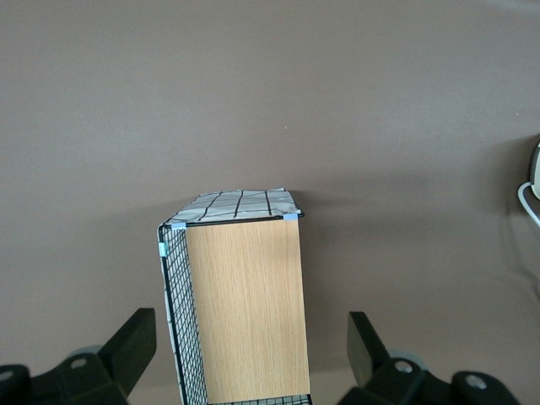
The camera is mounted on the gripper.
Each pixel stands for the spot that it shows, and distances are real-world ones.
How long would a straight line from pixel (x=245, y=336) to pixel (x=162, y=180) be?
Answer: 30cm
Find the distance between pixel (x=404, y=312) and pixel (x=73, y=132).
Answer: I get 67cm.
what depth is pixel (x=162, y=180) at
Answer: I'd estimate 56cm.
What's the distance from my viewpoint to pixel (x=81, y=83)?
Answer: Maybe 54cm.
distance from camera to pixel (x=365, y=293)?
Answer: The camera is 61cm from pixel (x=365, y=293).
